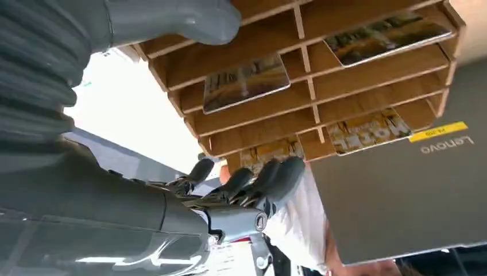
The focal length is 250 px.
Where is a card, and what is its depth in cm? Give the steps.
Location: (371, 130)
Opposite edges: (331, 141), (403, 121)
Size in pixels = sqrt((403 - 331)^2 + (141 - 121)^2) = 75 px
Actual size ≈ 5.4 cm
Depth = focal length * actual size / size in pixels = 250 * 5.4 / 75 = 18.0 cm
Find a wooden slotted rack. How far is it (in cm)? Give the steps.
Location: (335, 93)
Opposite edges: (159, 83), (450, 83)
Size in pixels = 450 - 159 = 291 px
Actual size ≈ 21.6 cm
Depth = focal length * actual size / size in pixels = 250 * 21.6 / 291 = 18.6 cm
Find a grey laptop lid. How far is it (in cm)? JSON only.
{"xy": [403, 194], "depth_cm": 30.8}
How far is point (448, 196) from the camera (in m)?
0.29
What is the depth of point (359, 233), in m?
0.30
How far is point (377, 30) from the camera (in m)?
0.15
